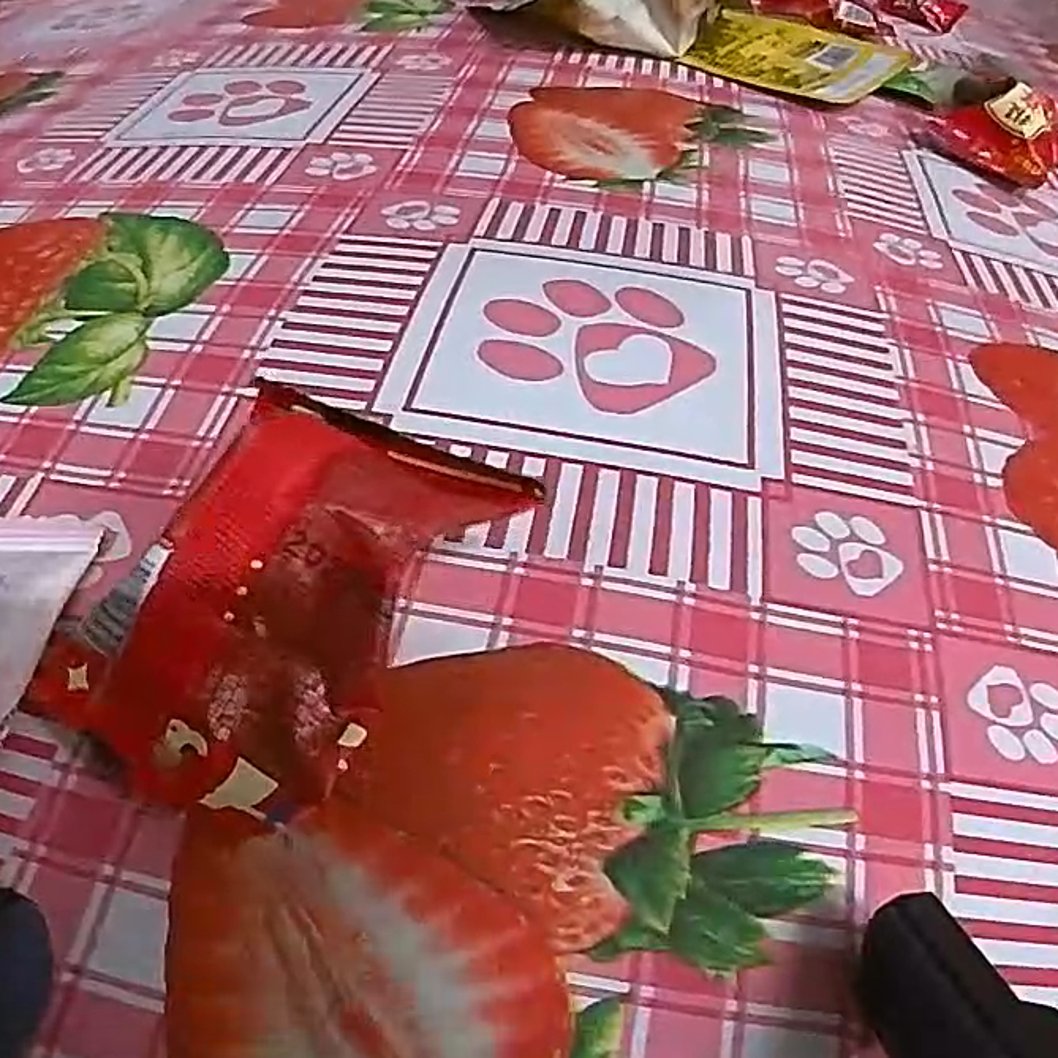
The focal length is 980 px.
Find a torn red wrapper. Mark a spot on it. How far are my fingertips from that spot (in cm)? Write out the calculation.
Where the fingertips would meet: pixel (461, 890), depth ≈ 12.9 cm
Torn red wrapper: pixel (272, 634), depth ≈ 12.0 cm
Forward = object depth − fingertip depth = 12.0 − 12.9 = -0.9 cm
Right of the fingertips ≈ -2.3 cm
Down from the fingertips ≈ -3.5 cm
Distance = √(forward² + right² + down²) = √((-0.9)² + (-2.3)² + (-3.5)²) = 4.3 cm
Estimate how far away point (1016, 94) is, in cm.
25.7
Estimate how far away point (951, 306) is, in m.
0.208
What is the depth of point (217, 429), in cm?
17.4
